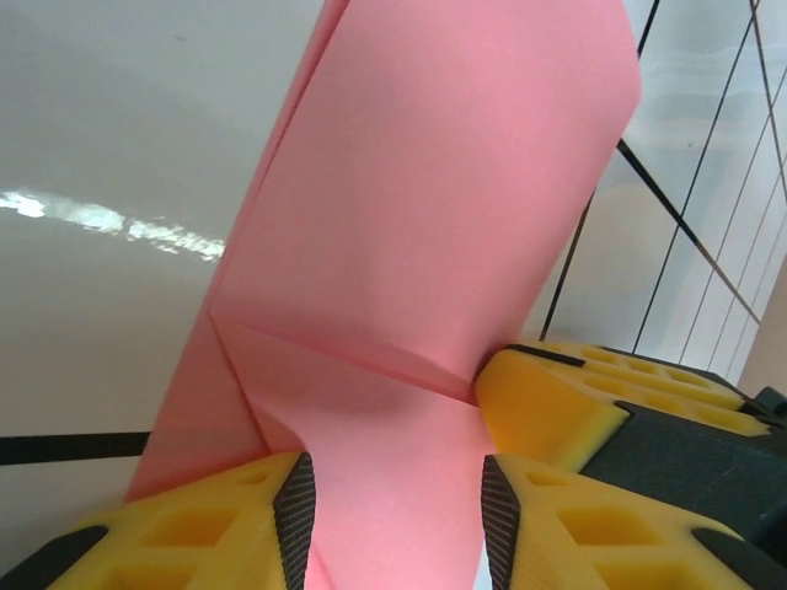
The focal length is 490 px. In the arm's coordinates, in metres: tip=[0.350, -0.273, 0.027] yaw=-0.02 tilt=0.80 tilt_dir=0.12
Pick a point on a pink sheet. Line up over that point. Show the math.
Pink sheet: at (449, 129)
Going straight down, the gripper lands at: (341, 436)
Offset right in the image ≈ 0.032 m
Offset up in the image ≈ 0.063 m
Image right, in the arm's axes = (cos(yaw), sin(yaw)) = (cos(-0.02), sin(-0.02)) = (1.000, -0.020)
Image up, in the arm's axes = (-sin(yaw), cos(yaw)) = (0.020, 1.000)
Move = offset right × image right + offset up × image up = 0.032 × (1.000, -0.020) + 0.063 × (0.020, 1.000) = (0.033, 0.062) m
New position = tip + move = (0.350, -0.273) + (0.033, 0.062) = (0.383, -0.211) m
Distance to move = √(0.033² + 0.062²) = 0.070 m
Lined up before moving (within 0.02 m)? 0.070 ≥ 0.02, so no
